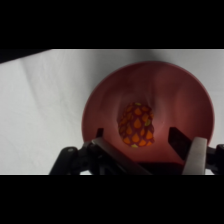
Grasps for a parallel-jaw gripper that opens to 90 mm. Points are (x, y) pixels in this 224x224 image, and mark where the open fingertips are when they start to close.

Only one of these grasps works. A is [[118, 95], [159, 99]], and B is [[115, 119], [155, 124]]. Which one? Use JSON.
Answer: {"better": "B", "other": "slips"}

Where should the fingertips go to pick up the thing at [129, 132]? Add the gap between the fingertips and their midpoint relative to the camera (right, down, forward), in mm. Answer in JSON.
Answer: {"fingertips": [[111, 131], [159, 111]], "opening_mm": 82, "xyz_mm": [36, 14, 192]}

